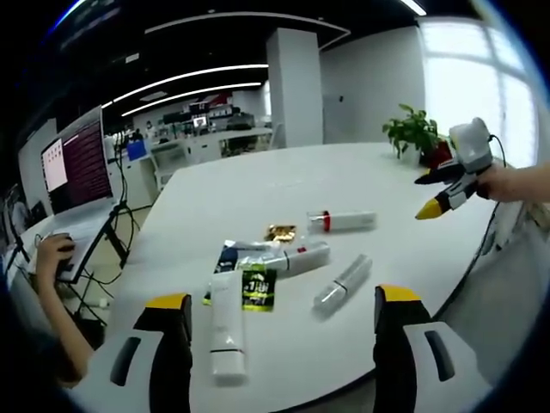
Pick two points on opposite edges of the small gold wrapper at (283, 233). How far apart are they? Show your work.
Actual size ≈ 6.4 cm
Edge pixels: (266, 233), (295, 233)
Size in pixels = 295 − 266 = 29 px
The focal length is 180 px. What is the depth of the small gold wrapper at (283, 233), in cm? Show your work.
Distance from the camera = focal length × actual size / size in pixels = 180 × 6.4 / 29 = 39.7 cm
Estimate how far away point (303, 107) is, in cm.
268.0
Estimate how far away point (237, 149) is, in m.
3.331
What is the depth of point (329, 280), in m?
0.286
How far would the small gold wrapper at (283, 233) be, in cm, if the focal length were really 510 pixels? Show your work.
Distance from the camera = focal length × actual size / size in pixels = 510 × 6.4 / 29 = 112.6 cm
